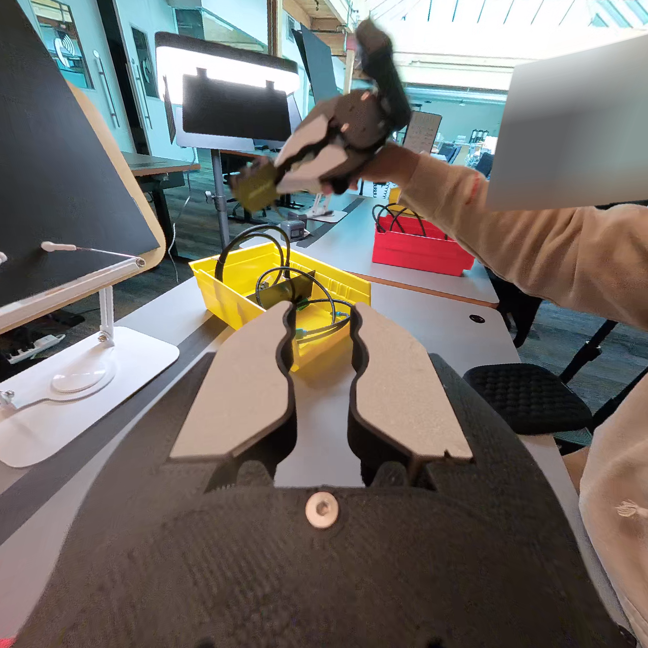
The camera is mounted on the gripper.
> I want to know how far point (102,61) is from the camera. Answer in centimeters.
About 376.8 centimeters.
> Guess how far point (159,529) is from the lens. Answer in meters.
About 0.047 meters.
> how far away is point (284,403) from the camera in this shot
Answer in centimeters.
About 7.5 centimeters.
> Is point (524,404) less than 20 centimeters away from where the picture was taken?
No.
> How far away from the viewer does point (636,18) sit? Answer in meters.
About 3.853 meters.
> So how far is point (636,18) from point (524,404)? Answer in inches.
About 274.4 inches.
